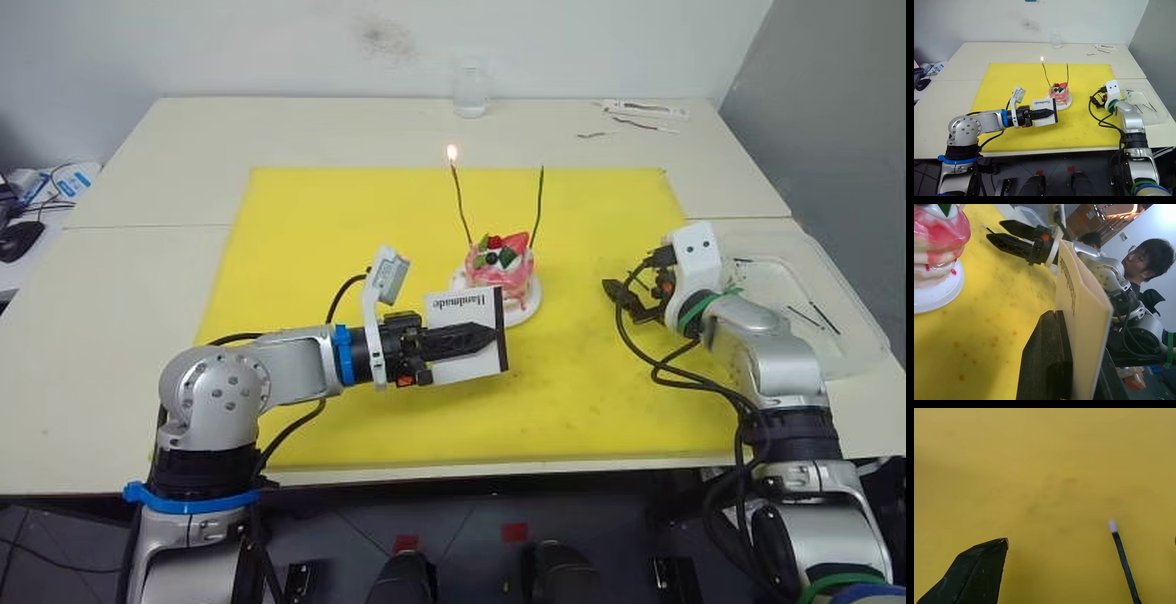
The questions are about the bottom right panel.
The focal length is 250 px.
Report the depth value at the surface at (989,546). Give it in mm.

88 millimeters.

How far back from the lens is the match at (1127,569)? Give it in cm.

10.9 centimeters.

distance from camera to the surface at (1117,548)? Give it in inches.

4.6 inches.

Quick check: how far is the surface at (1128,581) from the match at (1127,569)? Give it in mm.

6 millimeters.

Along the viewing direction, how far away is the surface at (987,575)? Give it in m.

0.080 meters.

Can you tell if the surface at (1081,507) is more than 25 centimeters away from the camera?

No.

